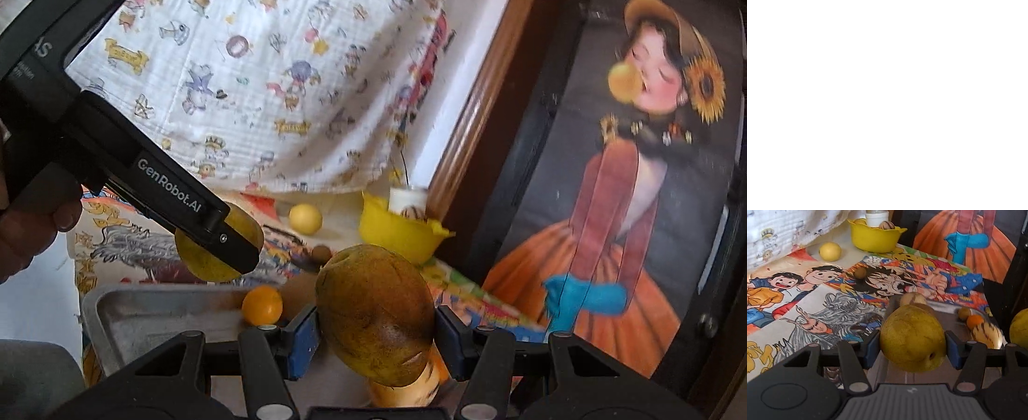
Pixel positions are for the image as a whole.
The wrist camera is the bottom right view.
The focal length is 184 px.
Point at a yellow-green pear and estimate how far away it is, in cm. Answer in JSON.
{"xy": [912, 338], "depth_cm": 12.5}
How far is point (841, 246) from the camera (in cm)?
60.5
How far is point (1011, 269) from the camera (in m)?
1.00
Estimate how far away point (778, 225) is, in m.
0.27
